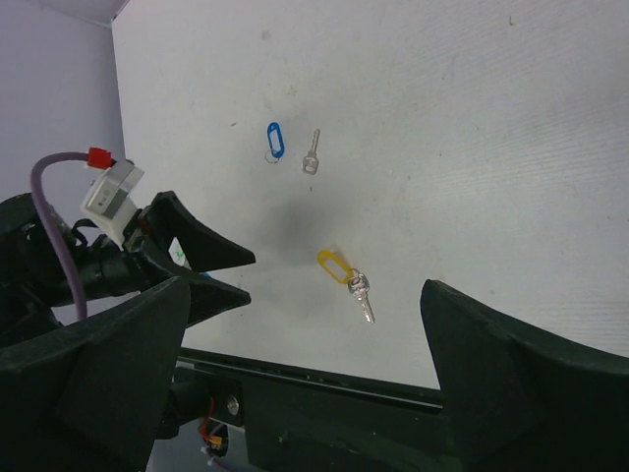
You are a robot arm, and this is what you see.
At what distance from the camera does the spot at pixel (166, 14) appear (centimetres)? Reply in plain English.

From where the picture was taken, the spot at pixel (166, 14) is about 68.5 centimetres away.

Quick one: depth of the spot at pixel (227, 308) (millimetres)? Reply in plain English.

The spot at pixel (227, 308) sits 384 millimetres from the camera.

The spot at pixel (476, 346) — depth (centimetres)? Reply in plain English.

The distance from the camera to the spot at pixel (476, 346) is 10.0 centimetres.

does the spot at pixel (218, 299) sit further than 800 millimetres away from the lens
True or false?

false

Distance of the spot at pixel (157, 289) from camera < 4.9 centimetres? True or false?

false

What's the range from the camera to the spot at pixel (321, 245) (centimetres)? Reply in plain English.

The range from the camera to the spot at pixel (321, 245) is 46.0 centimetres.

